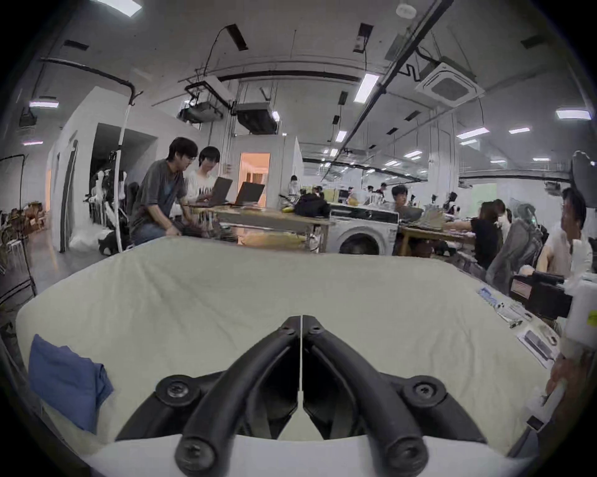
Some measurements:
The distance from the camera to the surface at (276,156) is 229.3in.
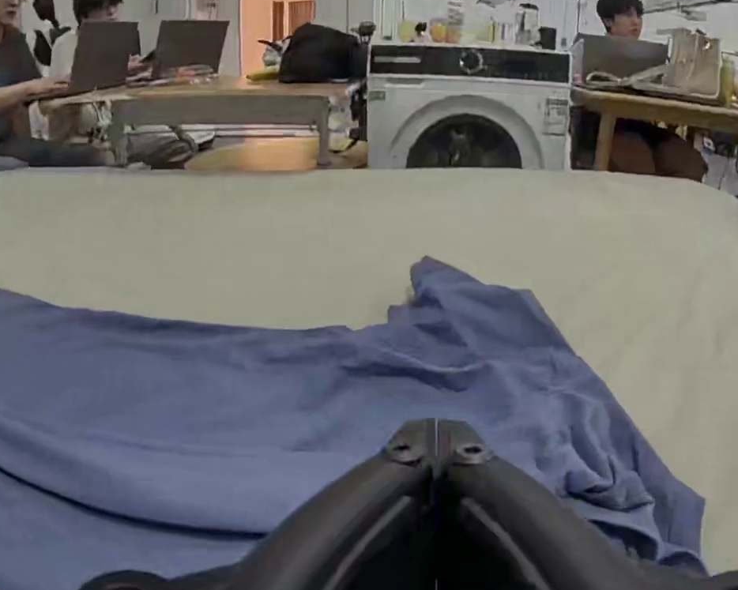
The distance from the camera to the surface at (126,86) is 48.5in.
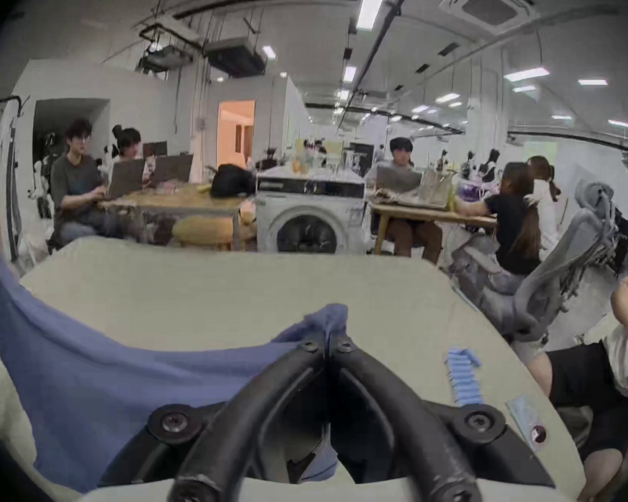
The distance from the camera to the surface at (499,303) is 33.2in.
